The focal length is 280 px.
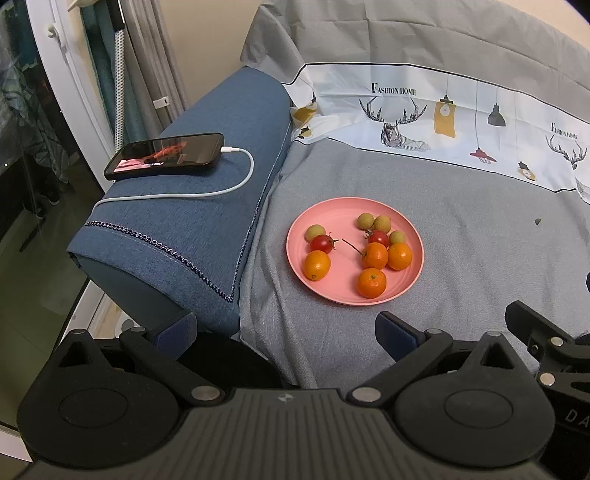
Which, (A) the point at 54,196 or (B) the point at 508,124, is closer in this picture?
(B) the point at 508,124

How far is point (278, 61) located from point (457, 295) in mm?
658

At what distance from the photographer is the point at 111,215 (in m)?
0.256

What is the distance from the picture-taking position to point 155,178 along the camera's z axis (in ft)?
0.975

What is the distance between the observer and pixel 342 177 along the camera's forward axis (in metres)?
0.515

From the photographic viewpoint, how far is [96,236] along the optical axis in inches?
9.36

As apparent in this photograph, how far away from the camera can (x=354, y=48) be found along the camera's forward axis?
55.1cm

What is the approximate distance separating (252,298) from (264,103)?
37.9 cm

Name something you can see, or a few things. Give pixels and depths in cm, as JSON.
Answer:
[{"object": "phone", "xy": [166, 155], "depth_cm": 30.9}, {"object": "blue armrest", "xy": [192, 222], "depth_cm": 27.8}, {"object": "pink plate", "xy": [354, 295], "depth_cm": 34.8}]

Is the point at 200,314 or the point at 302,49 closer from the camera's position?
the point at 200,314

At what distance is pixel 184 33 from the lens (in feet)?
2.388

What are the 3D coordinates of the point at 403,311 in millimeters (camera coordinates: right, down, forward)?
(152, 84, 331)

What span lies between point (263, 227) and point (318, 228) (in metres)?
0.082

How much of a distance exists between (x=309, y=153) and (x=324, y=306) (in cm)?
35.4

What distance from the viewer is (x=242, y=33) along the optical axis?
2.357 feet

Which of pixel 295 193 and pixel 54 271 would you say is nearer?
pixel 295 193

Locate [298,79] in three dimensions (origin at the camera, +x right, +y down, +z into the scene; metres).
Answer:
(0.027, -0.409, 0.583)

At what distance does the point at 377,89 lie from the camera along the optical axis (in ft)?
2.015
